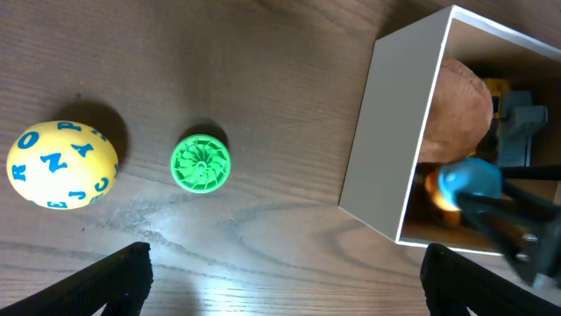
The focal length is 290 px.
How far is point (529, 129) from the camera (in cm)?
27.9
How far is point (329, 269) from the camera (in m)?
0.325
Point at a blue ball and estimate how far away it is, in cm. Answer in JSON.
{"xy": [468, 179], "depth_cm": 25.2}
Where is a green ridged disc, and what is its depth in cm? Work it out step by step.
Pixel: (201, 164)
Edge pixels: (170, 164), (230, 164)
Apparent span = 230 − 170 = 60 px
True span ≈ 5.1 cm
Distance from the camera = focal length × true span ÷ apparent span = 290 × 5.1 ÷ 60 = 24.6 cm
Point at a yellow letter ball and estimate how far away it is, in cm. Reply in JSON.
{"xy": [60, 164], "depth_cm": 18.6}
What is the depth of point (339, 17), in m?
0.294
